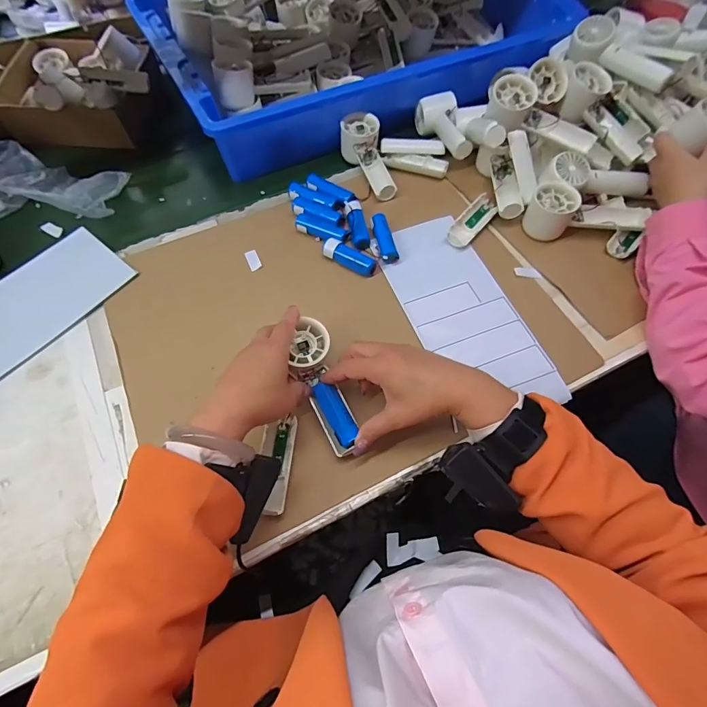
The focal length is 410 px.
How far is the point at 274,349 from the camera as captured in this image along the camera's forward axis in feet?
1.211

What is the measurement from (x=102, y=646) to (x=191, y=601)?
52mm

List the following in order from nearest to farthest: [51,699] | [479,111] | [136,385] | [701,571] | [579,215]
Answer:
[51,699] → [701,571] → [136,385] → [579,215] → [479,111]

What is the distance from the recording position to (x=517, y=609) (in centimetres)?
23.3

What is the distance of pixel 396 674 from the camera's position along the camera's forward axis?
23.1 centimetres

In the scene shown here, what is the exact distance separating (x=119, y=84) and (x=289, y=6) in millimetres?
345

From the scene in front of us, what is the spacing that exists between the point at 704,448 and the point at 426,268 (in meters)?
0.431

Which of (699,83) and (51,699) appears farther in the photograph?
(699,83)

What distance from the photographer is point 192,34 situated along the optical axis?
0.639 meters

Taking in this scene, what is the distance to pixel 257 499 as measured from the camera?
1.131ft

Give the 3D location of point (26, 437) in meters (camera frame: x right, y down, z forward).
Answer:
(-0.352, 0.090, 0.437)

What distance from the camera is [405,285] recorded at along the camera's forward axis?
0.521 metres

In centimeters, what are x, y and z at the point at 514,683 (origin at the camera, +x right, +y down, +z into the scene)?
(8.5, 17.4, 21.4)

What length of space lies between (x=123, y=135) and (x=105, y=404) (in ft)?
1.523

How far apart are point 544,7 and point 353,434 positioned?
779 millimetres

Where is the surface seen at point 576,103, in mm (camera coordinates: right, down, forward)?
(303, -340, 551)

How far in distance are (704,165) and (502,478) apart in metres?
0.435

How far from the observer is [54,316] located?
50.9 centimetres

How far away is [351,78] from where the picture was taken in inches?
26.02

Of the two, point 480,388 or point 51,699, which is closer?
point 51,699

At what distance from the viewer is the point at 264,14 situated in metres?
0.726

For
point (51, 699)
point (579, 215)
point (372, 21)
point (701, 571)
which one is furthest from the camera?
point (372, 21)

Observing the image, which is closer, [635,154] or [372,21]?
[635,154]
